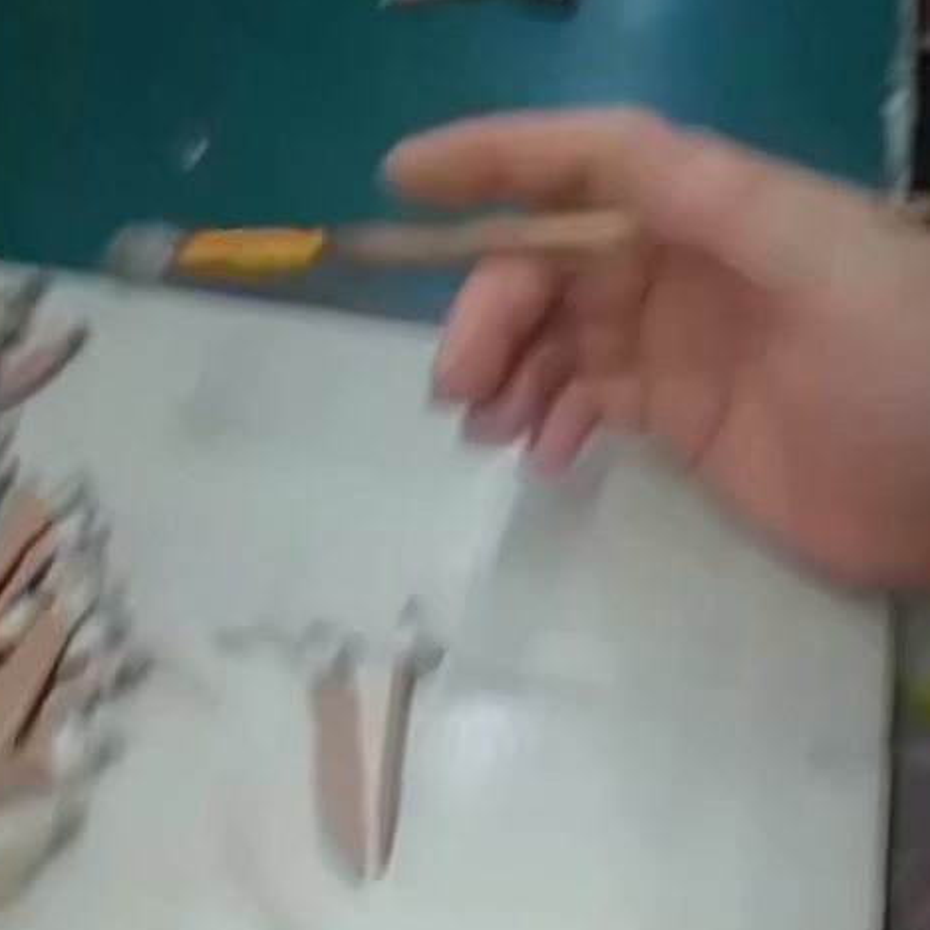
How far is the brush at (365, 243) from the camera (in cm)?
27.7
